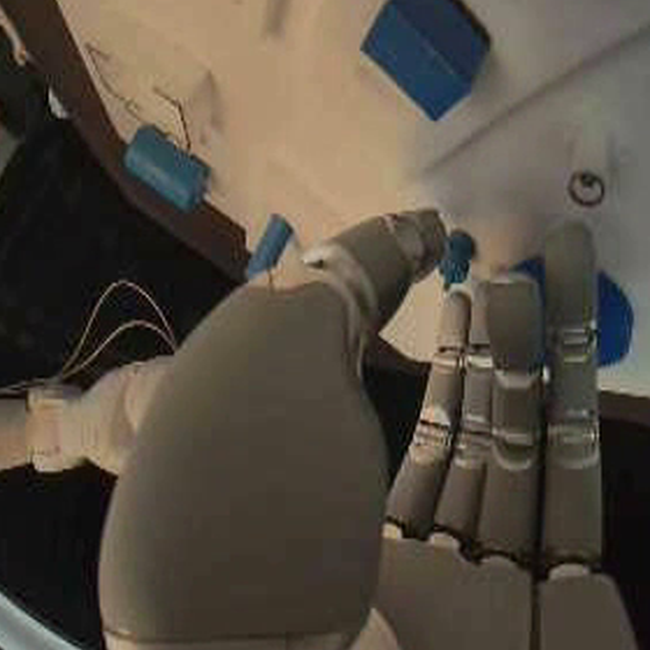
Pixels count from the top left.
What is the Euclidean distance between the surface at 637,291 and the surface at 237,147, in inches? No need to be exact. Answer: around 8 inches
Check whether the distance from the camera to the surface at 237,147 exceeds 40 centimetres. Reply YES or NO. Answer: NO
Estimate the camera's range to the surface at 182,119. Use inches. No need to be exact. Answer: around 5 inches
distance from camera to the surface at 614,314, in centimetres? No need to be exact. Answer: around 9 centimetres
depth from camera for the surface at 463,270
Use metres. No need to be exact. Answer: around 0.12 metres
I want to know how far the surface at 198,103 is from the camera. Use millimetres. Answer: around 134 millimetres
